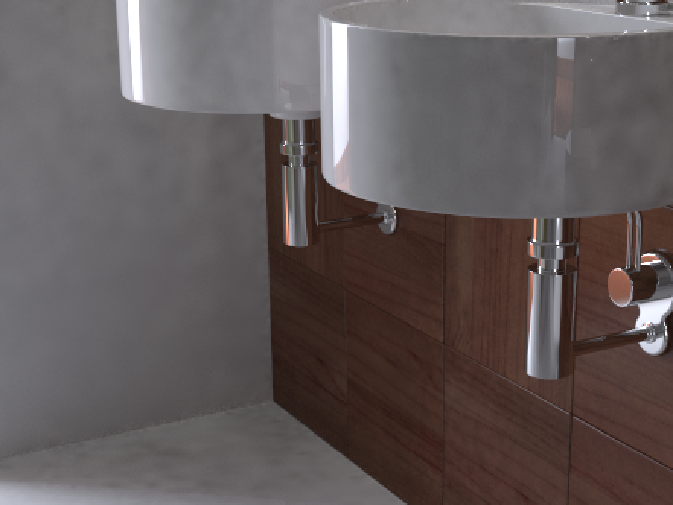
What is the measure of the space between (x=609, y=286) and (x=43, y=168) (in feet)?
3.74

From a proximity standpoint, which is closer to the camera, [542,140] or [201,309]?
[542,140]

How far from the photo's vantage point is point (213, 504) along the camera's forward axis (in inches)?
88.0

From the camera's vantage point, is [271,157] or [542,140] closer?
[542,140]

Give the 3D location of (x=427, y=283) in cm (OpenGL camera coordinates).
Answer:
(14, -5, -205)

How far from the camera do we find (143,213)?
244 centimetres

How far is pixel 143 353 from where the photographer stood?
8.22 feet

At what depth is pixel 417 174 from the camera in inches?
49.7

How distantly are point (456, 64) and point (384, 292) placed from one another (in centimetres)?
99

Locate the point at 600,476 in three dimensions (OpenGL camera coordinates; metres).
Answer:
(0.34, -0.29, -1.73)

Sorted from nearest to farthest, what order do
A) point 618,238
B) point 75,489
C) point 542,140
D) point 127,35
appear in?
1. point 542,140
2. point 618,238
3. point 127,35
4. point 75,489

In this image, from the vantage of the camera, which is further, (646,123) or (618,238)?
(618,238)

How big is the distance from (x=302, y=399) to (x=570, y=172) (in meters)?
1.38

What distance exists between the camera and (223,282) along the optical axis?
2.55m

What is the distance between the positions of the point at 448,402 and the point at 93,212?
0.75 metres

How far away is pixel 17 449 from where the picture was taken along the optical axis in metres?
2.43

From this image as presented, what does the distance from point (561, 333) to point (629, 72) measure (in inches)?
14.6

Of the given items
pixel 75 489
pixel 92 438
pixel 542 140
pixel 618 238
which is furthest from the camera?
pixel 92 438

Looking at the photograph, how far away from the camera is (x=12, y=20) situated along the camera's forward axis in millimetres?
2251

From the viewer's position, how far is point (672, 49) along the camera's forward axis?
123cm

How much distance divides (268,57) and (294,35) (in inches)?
1.7

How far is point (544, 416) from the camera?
5.98ft

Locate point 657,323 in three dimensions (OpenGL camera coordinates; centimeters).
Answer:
(38, -8, -157)
